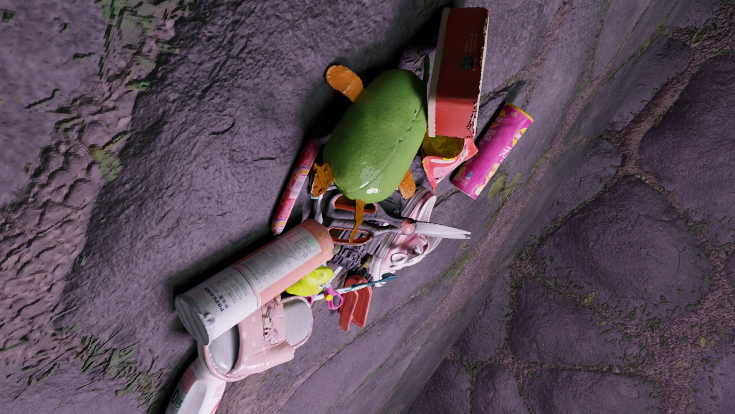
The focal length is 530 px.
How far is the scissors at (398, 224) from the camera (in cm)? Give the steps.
Edge pixels: (317, 200), (469, 238)
True span parallel to the image plane ~ 22.7 cm
Apparent span = sqrt((469 - 317)**2 + (238 - 200)**2) = 157 px
Distance = focal length * true span / apparent span = 530 * 22.7 / 157 = 76.6 cm
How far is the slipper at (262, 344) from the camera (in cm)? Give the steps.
Edge pixels: (210, 372), (312, 310)
True span parallel to the image plane ~ 17.8 cm
Apparent span = sqrt((312 - 210)**2 + (372 - 310)**2) = 119 px
Distance = focal length * true span / apparent span = 530 * 17.8 / 119 = 79.3 cm
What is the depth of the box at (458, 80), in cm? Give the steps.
Edge pixels: (465, 7), (448, 136)
True span parallel to the image plane ~ 17.4 cm
Apparent span = sqrt((465 - 448)**2 + (136 - 7)**2) = 130 px
Distance = focal length * true span / apparent span = 530 * 17.4 / 130 = 70.9 cm
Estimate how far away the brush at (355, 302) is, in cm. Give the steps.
Edge pixels: (360, 275), (348, 330)
True span parallel to the image plane ~ 11.5 cm
Apparent span = sqrt((360 - 348)**2 + (330 - 275)**2) = 56 px
Distance = focal length * true span / apparent span = 530 * 11.5 / 56 = 108.8 cm
